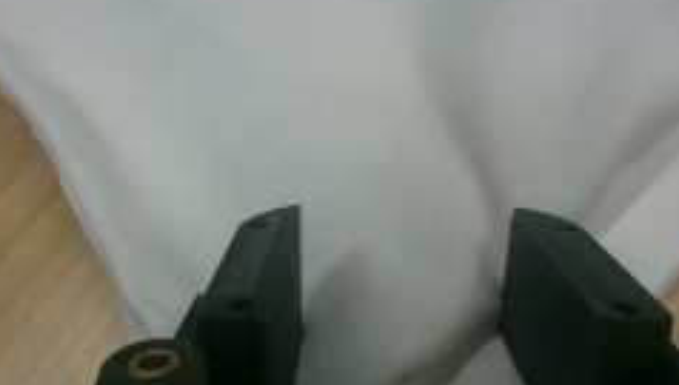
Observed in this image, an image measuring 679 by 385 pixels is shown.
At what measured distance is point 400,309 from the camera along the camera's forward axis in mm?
97

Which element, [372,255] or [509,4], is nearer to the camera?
[372,255]

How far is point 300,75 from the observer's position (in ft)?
0.445

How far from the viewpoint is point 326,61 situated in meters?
0.137

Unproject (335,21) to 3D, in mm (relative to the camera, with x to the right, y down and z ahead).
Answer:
(-1, -39, 144)

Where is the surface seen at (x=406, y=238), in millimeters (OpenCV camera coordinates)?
(11, 8, 104)

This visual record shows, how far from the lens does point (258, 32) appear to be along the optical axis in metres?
0.147

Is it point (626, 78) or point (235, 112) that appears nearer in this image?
point (626, 78)

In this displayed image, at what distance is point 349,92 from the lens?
0.130m

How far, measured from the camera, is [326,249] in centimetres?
10.7

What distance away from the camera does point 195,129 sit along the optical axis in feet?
0.435

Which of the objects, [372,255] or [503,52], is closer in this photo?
[372,255]

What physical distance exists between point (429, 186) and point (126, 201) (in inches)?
2.34

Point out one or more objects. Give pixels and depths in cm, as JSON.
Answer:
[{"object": "cloth", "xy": [426, 81], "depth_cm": 12.7}]

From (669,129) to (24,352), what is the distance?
0.129 metres

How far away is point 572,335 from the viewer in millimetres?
73

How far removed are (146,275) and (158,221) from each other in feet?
0.042
